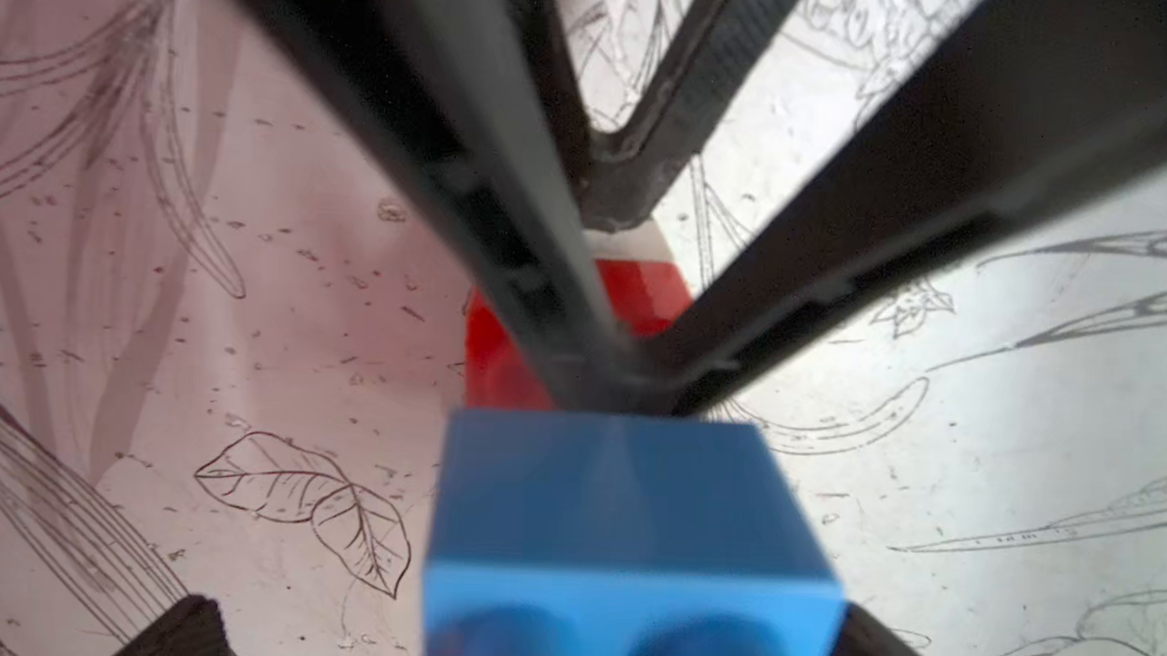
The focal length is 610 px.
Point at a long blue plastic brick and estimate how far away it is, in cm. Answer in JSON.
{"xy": [633, 592], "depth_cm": 4.6}
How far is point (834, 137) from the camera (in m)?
0.126
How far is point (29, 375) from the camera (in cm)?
15.6
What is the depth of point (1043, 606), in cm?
17.4
